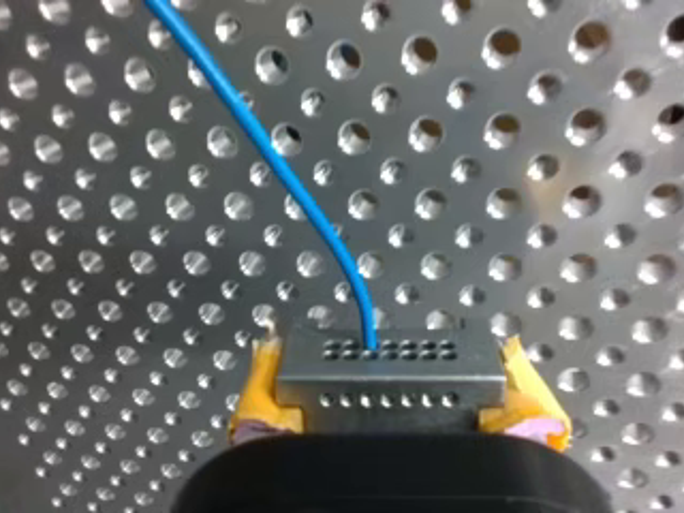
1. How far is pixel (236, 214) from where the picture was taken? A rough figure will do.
20 cm.
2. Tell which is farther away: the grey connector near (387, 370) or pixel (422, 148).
Pixel (422, 148).
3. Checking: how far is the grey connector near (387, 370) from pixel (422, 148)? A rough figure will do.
8 cm.
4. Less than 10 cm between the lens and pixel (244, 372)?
No.
